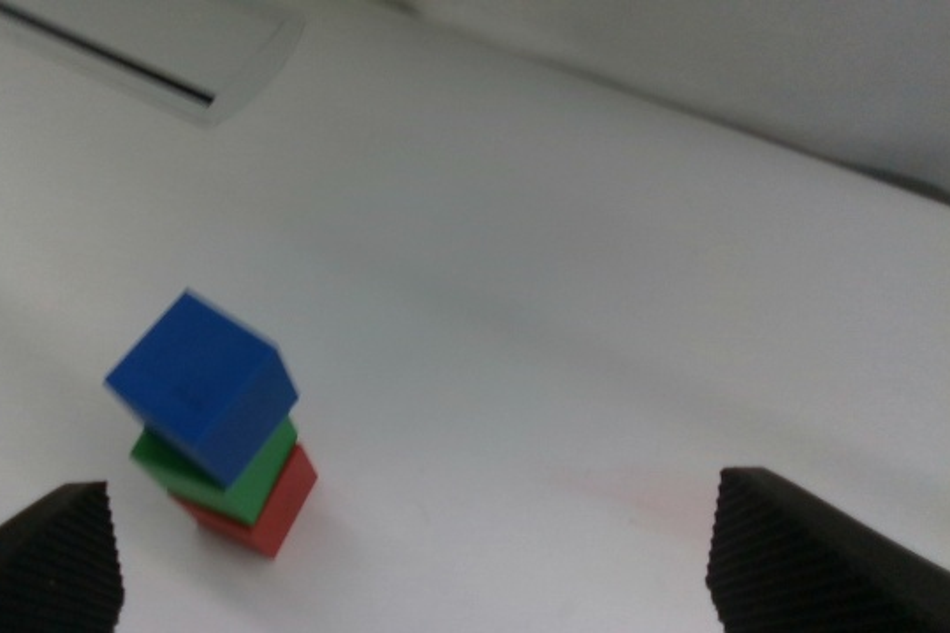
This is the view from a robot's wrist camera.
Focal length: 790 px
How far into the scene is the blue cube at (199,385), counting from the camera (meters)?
0.304 meters
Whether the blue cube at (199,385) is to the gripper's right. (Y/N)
N
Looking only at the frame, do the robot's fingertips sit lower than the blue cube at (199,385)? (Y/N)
Y
